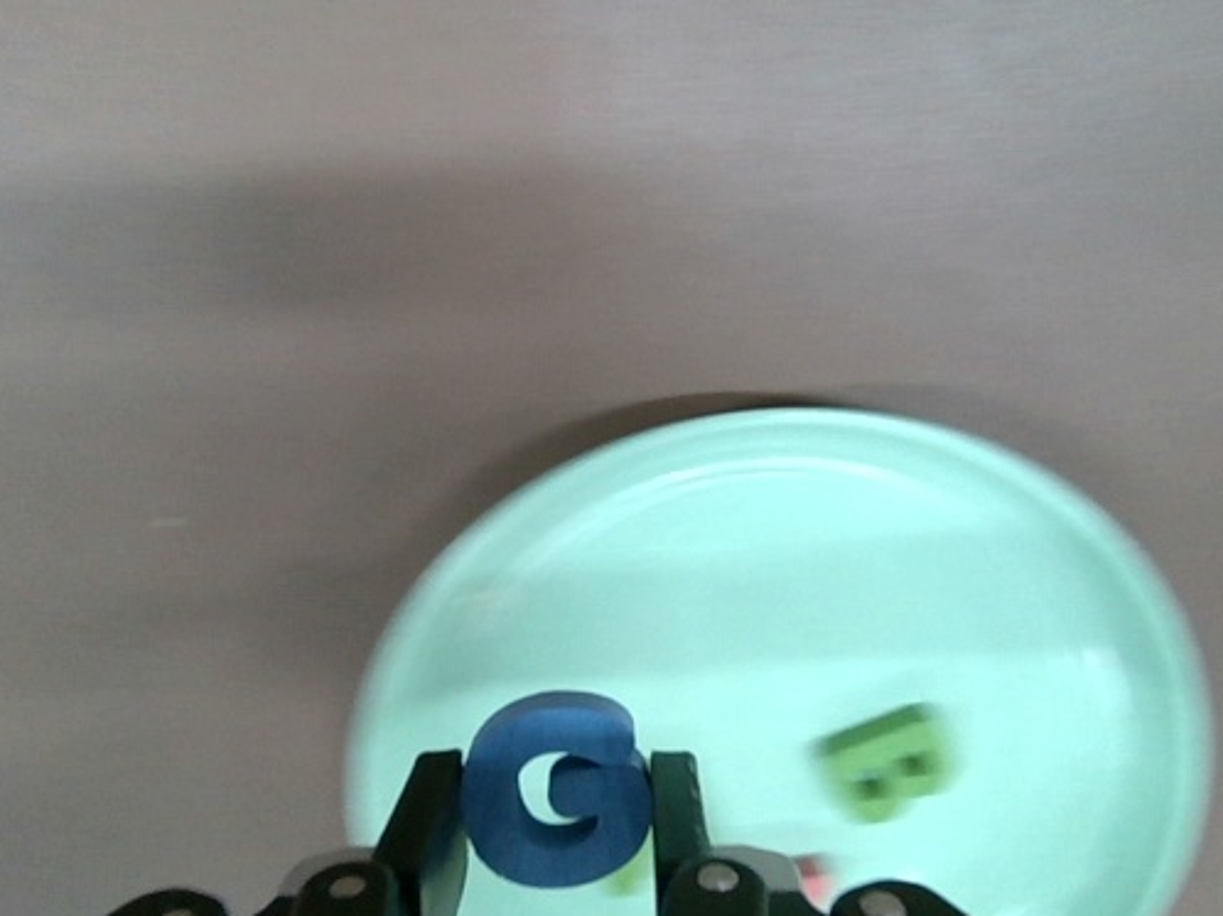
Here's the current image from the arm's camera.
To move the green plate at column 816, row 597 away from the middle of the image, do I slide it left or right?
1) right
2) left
1
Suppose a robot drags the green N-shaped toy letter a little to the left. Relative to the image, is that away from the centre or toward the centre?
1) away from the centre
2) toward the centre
2
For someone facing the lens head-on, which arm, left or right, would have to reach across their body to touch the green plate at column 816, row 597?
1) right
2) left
1
